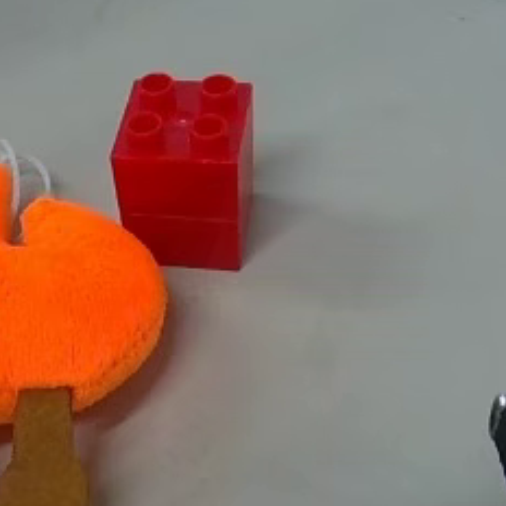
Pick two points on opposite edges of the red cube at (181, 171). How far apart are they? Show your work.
Real size ≈ 4.5 cm
Opposite edges: (178, 265), (185, 82)
Size in the image = √((185 − 178)² + (265 − 82)²) = 183 px
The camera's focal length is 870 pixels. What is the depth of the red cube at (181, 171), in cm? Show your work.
Depth = focal length × real size / size in the image = 870 × 4.5 / 183 = 21.4 cm
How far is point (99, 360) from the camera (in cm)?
18.3
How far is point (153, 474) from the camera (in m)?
0.184
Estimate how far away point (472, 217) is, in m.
0.217
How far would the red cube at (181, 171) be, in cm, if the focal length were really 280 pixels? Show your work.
Depth = focal length × real size / size in the image = 280 × 4.5 / 183 = 6.9 cm
